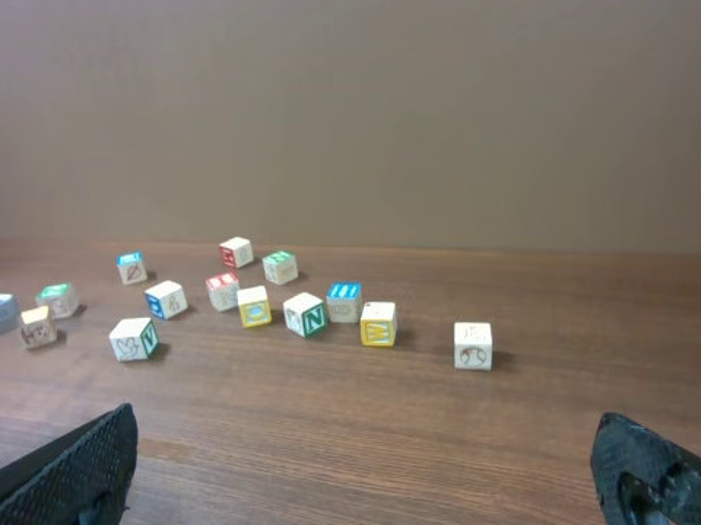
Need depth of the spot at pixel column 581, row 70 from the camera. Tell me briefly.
Somewhere near 50.5 centimeters.
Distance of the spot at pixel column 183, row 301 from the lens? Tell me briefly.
Around 54.3 centimeters.
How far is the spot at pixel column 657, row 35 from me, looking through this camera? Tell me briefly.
Looks like 47.2 centimeters.
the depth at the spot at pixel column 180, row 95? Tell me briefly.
64.9 centimeters or so.
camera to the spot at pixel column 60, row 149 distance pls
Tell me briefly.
74.6 centimeters, roughly.
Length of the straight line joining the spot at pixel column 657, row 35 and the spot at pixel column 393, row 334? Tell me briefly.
About 41.0 centimeters, straight-line.
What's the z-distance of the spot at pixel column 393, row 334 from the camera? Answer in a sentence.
It's about 43.9 centimeters away.
